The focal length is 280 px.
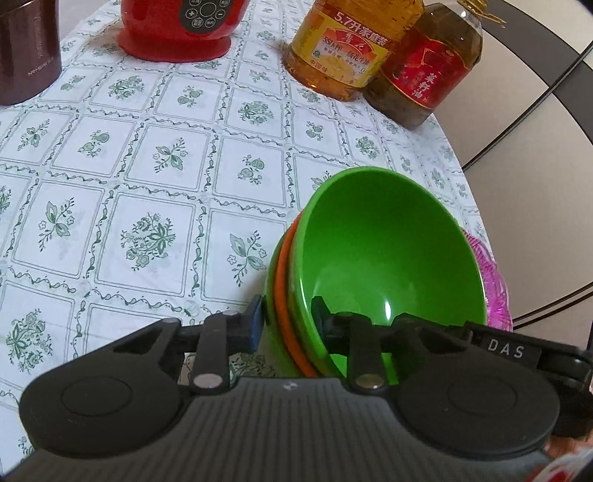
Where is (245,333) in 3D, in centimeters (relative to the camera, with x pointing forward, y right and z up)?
(9.9, -1.6, -3.8)

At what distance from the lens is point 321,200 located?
148 millimetres

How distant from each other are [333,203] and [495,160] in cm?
146.9

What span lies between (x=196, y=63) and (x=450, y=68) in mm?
438

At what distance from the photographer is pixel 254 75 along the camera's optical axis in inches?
14.84

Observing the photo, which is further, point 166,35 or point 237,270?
point 166,35

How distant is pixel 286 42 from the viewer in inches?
19.52

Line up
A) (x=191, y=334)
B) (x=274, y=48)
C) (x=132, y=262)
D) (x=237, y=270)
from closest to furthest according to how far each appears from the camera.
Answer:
(x=191, y=334), (x=132, y=262), (x=237, y=270), (x=274, y=48)

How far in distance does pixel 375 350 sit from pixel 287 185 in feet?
0.773

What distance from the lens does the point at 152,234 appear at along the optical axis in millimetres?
209

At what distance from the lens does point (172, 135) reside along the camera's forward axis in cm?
26.5

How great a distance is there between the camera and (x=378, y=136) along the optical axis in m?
0.434

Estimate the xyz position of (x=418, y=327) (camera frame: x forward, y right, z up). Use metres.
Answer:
(0.090, 0.048, -0.035)

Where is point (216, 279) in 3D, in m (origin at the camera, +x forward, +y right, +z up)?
(0.214, -0.058, -0.037)

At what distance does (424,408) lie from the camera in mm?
46

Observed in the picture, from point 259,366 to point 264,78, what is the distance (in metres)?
0.393

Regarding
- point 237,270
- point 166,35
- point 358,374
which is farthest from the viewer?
point 166,35

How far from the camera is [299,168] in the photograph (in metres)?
0.314

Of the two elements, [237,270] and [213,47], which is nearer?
[237,270]

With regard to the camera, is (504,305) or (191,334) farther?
(504,305)

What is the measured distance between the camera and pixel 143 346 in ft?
0.265

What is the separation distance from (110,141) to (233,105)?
0.530 feet

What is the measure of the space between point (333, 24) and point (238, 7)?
0.495ft
